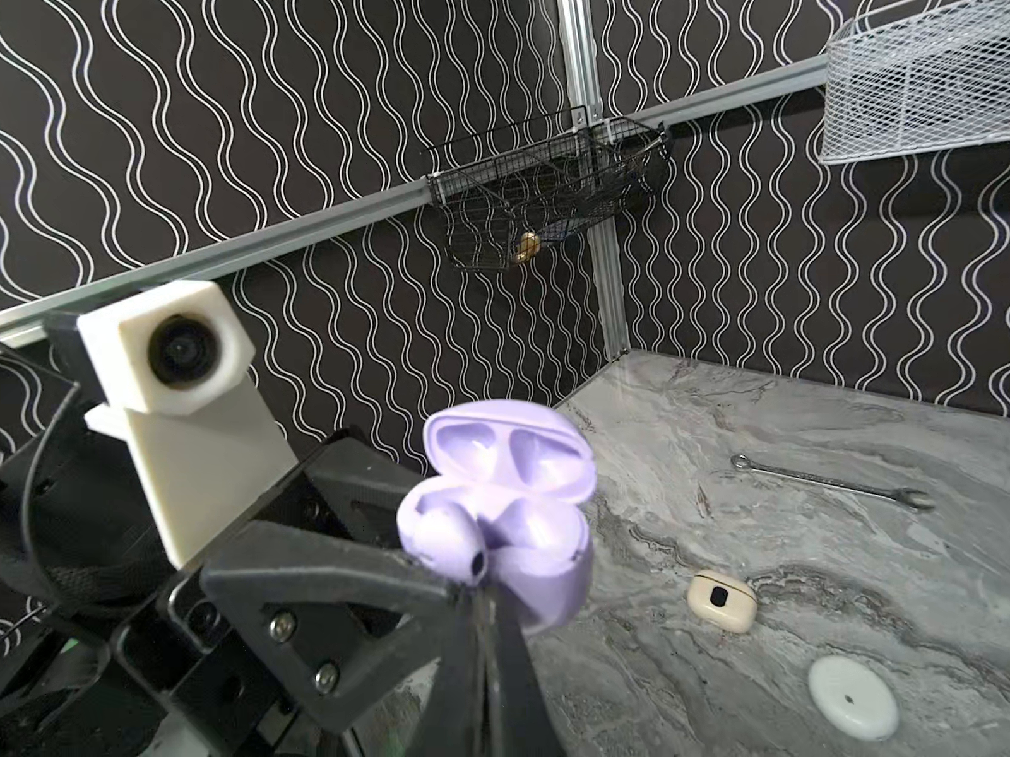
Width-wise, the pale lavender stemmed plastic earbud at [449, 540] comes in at 0.7 inches.
